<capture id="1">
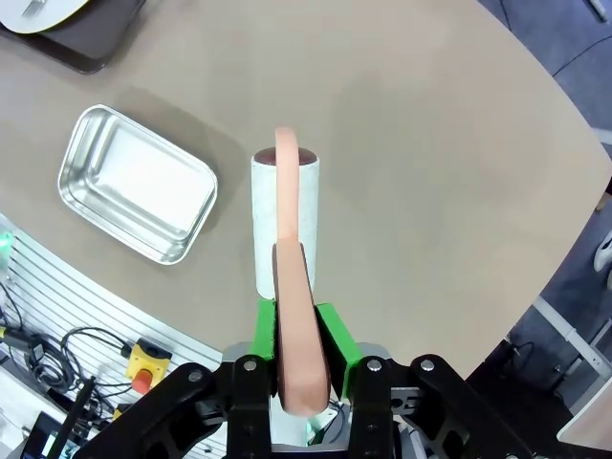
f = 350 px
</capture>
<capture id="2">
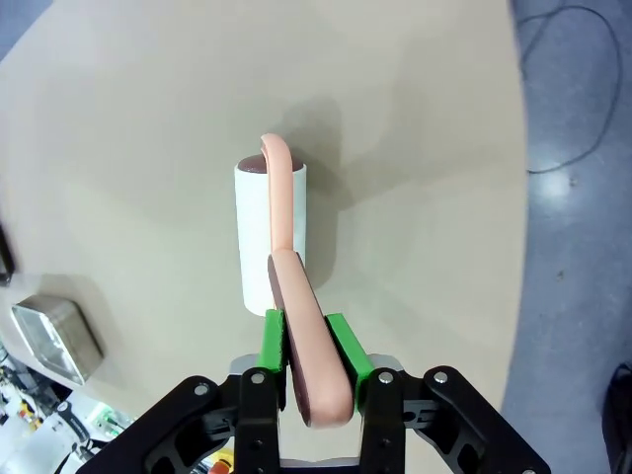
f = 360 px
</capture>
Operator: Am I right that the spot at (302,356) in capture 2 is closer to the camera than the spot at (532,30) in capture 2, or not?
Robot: Yes
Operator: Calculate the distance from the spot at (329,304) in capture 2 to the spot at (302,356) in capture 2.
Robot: 0.156 m
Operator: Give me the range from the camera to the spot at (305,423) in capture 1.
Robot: 0.679 m
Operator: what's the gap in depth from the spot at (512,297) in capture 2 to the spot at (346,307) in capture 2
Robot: 0.045 m
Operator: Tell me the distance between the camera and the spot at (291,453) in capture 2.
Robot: 0.386 m
